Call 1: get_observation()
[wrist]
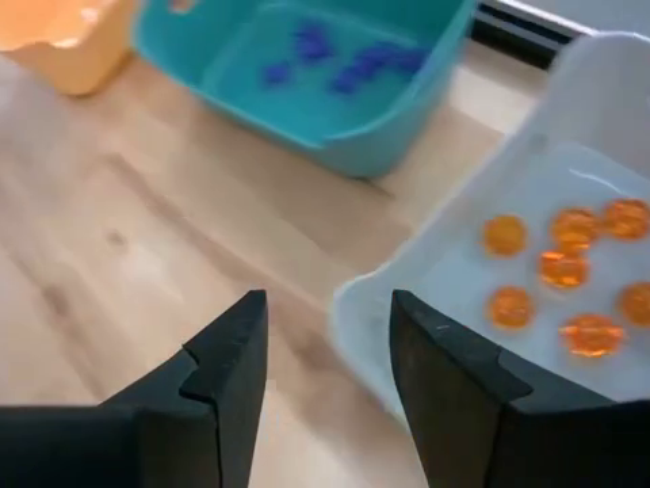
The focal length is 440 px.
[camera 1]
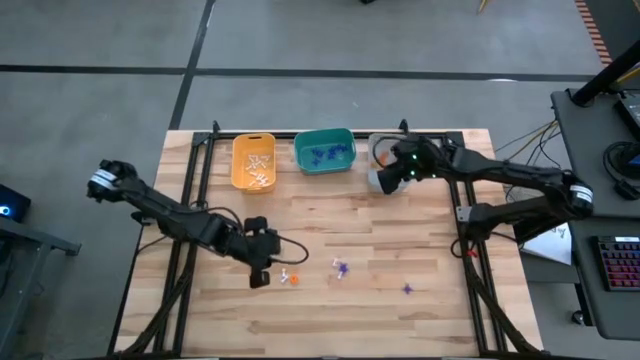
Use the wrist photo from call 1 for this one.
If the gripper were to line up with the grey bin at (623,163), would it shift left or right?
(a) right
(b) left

a

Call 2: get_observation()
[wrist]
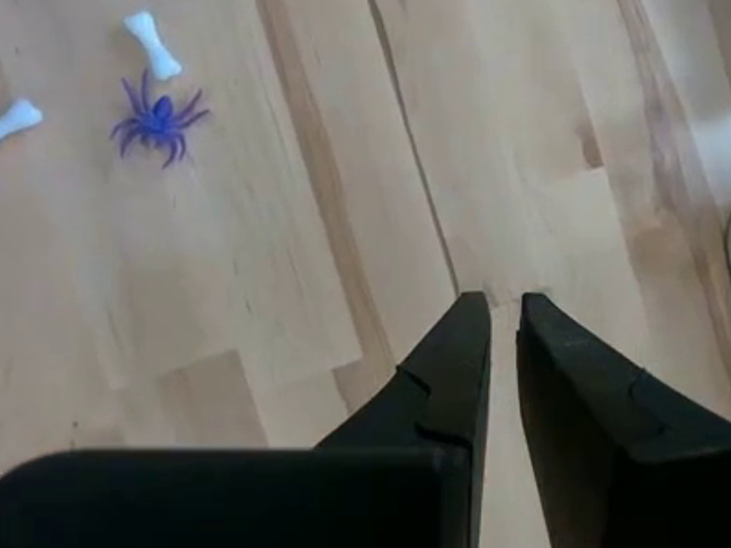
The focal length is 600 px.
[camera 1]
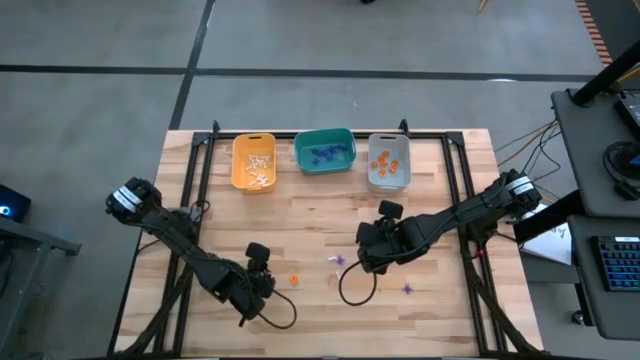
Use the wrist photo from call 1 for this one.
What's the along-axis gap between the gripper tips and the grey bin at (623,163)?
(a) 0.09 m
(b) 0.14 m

b

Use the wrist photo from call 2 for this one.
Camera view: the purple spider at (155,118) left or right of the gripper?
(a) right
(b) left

b

